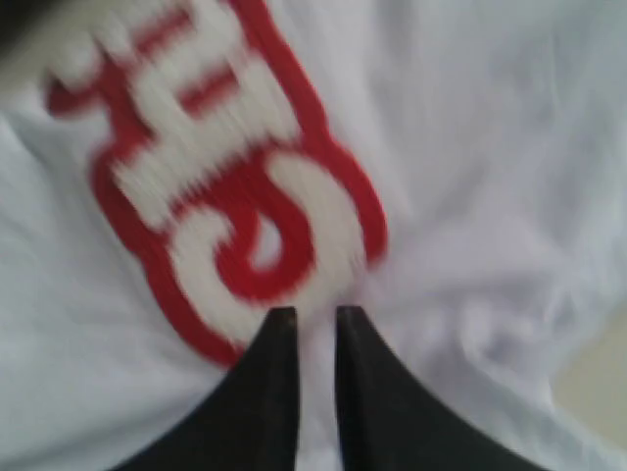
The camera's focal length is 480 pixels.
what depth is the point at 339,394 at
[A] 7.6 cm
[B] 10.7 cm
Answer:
B
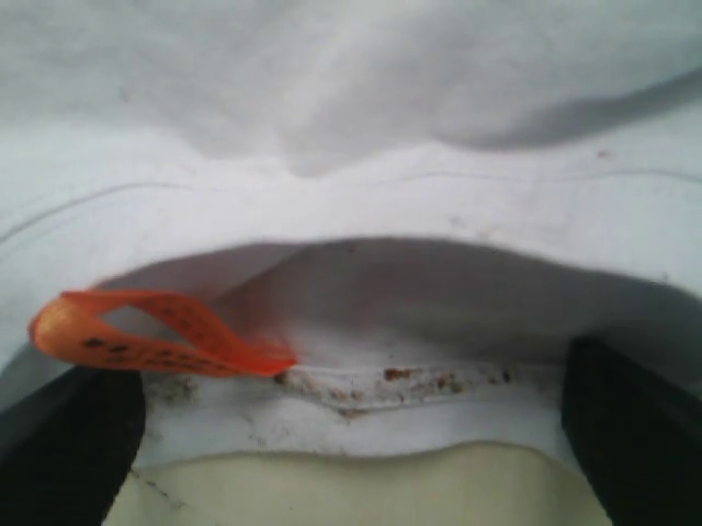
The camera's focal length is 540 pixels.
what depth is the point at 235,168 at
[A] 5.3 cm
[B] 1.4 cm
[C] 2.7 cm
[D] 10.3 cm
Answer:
D
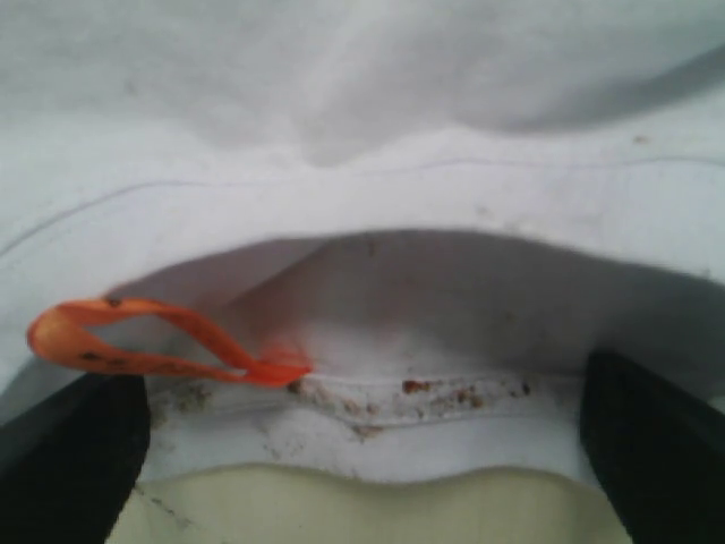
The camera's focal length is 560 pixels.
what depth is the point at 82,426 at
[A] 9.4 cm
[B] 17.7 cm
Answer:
A
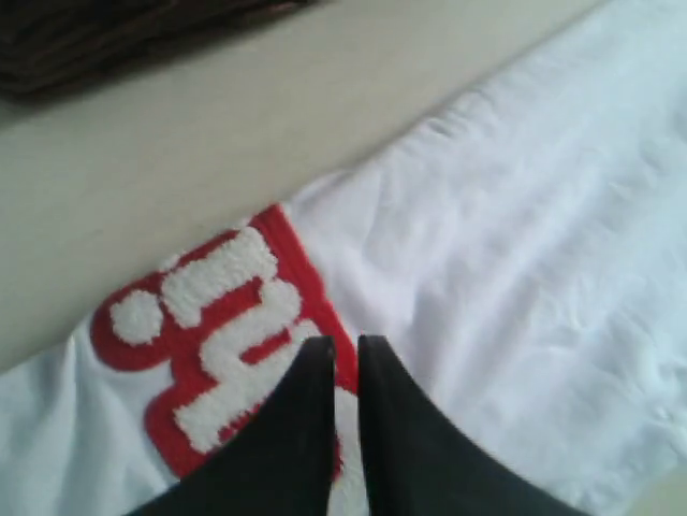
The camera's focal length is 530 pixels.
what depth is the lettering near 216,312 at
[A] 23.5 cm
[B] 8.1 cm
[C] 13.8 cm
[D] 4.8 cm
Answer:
A
